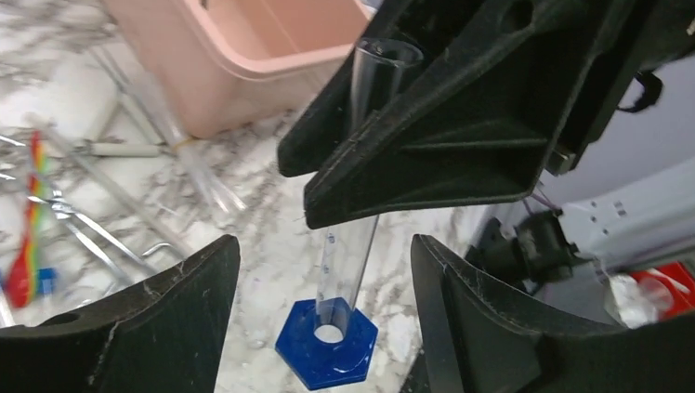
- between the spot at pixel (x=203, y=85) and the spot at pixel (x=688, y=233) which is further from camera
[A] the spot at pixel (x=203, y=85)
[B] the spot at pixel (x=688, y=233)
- B
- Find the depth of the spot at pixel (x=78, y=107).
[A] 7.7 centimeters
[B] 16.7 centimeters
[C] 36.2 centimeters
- C
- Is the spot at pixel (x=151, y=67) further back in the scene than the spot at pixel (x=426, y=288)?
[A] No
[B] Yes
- B
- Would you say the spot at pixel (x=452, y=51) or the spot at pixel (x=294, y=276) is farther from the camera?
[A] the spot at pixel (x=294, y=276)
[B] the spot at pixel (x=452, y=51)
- A
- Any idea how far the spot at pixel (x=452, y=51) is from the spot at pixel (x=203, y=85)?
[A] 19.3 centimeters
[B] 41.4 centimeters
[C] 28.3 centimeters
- C
